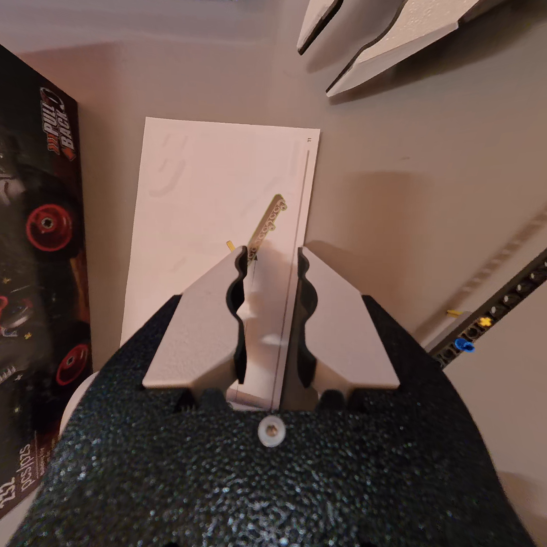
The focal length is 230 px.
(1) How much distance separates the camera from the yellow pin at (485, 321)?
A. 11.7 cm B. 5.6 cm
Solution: A
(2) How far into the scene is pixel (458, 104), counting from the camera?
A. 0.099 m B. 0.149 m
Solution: B
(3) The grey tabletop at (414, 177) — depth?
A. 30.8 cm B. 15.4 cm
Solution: B
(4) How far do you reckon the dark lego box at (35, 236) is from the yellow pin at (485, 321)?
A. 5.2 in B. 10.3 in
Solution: B
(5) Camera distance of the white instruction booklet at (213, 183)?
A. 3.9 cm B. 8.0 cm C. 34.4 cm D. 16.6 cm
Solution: D
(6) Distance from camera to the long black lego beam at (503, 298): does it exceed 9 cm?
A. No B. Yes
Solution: B
